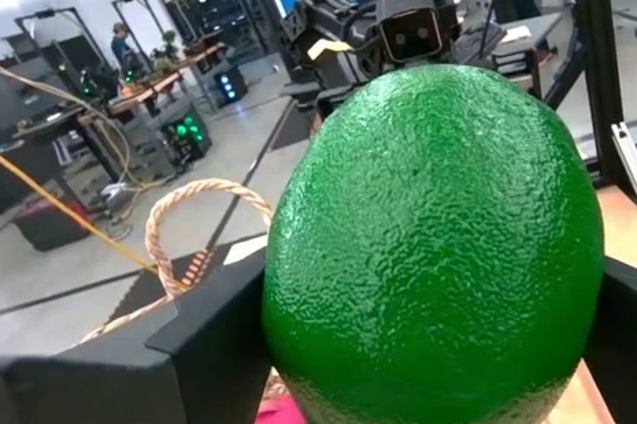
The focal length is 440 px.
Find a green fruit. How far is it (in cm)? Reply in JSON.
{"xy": [433, 275], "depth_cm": 7.1}
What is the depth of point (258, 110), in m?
5.737
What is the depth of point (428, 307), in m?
0.070
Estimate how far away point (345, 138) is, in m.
0.081
